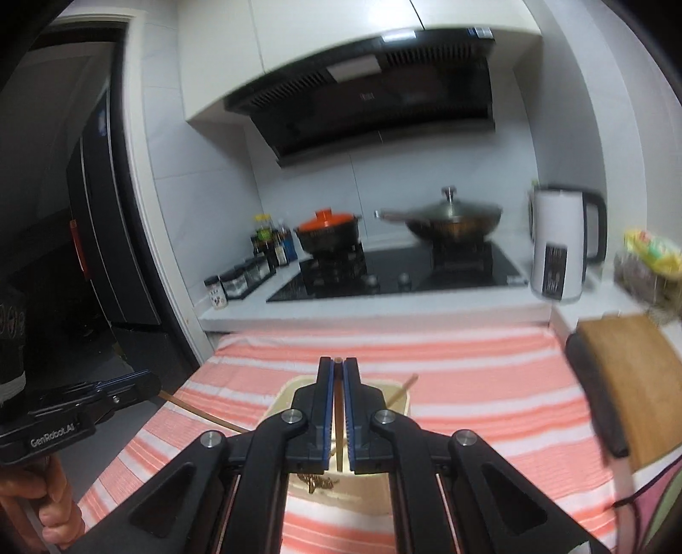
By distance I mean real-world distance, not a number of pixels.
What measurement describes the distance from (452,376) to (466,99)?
85.8 centimetres

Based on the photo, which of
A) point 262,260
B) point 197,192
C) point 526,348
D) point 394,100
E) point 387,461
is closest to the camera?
point 387,461

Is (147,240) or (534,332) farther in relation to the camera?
(147,240)

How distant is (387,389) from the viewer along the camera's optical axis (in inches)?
11.42

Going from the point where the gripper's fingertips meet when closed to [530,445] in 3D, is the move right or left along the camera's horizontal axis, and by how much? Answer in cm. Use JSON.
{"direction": "right", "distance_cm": 26.5}

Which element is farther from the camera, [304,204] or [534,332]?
[304,204]

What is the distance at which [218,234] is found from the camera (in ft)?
3.03

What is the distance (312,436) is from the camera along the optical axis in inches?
3.01

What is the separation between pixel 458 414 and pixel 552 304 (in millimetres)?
333

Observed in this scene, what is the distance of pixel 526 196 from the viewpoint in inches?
31.45

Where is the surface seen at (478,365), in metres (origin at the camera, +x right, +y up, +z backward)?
(0.263, -0.131, -0.424)

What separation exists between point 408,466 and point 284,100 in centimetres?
103.4

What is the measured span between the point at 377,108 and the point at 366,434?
0.96 meters

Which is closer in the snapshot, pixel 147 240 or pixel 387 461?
pixel 387 461

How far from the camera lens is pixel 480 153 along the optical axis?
31.62 inches

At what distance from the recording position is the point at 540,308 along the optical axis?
0.45 meters

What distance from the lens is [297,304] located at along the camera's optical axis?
2.421 ft

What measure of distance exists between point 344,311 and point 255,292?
1.419 ft

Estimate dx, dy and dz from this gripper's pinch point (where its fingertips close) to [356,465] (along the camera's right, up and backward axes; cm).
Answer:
(0.5, -1.7, 5.9)

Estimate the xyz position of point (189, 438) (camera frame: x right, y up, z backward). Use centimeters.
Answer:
(-28.5, -27.8, -39.1)

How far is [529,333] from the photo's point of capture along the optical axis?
441 mm

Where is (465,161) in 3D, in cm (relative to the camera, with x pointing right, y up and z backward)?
(50.3, 52.4, -84.1)

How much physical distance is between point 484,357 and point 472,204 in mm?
462

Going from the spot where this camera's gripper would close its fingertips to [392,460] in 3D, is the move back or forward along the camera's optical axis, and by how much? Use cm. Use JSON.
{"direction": "back", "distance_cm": 6.0}

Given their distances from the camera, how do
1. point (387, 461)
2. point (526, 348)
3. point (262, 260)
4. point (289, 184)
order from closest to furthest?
point (387, 461)
point (526, 348)
point (262, 260)
point (289, 184)

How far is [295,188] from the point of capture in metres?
1.12

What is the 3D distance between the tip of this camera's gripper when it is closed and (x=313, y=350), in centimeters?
48.0
